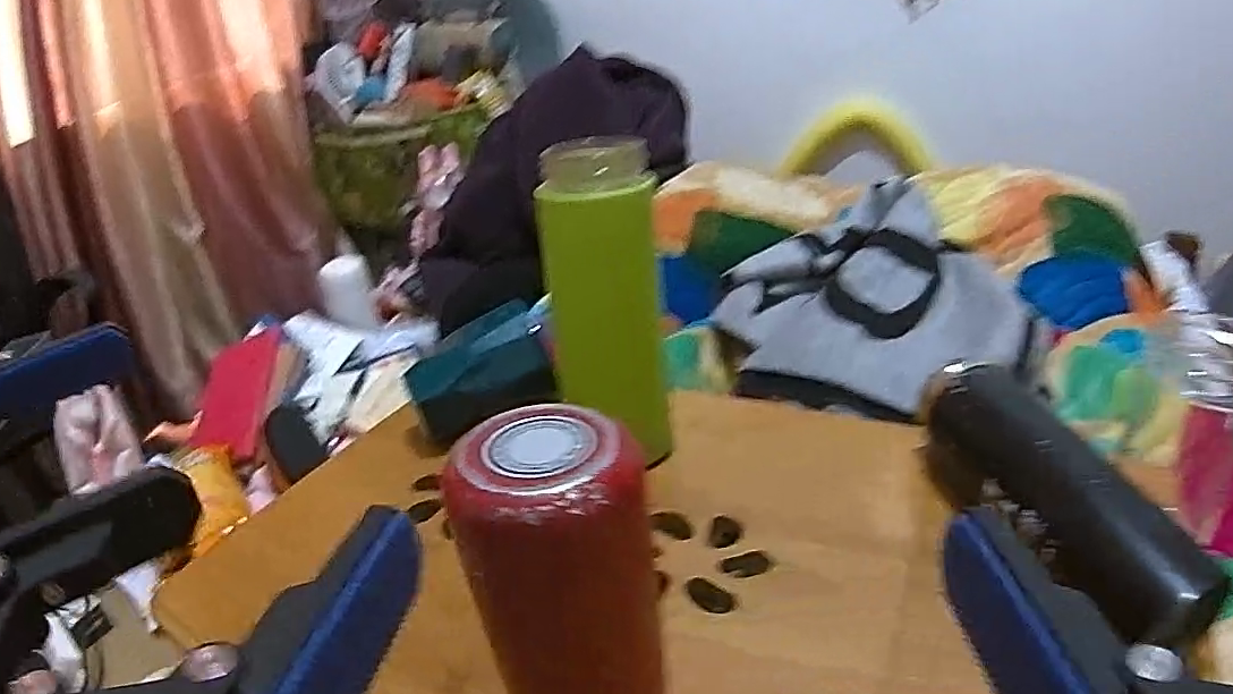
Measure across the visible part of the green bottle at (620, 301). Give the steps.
Real size ~ 5.7 cm
Endpoints: (551, 306), (659, 299)
Apparent size = sqrt((659 - 551)**2 + (306 - 299)**2) = 108 px
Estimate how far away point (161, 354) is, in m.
1.455
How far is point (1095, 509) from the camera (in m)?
0.250
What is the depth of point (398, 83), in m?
1.811
